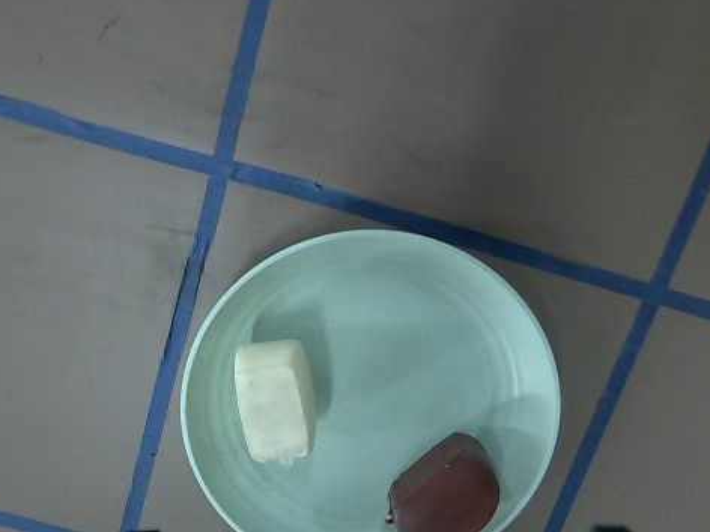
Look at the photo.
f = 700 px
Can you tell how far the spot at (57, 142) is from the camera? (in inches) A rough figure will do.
14 in
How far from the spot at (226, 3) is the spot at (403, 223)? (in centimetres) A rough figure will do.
14 cm
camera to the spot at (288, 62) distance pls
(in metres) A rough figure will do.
0.35 m
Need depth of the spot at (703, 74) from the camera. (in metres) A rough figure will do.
0.35 m
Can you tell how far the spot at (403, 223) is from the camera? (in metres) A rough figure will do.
0.37 m
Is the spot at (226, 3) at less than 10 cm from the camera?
no
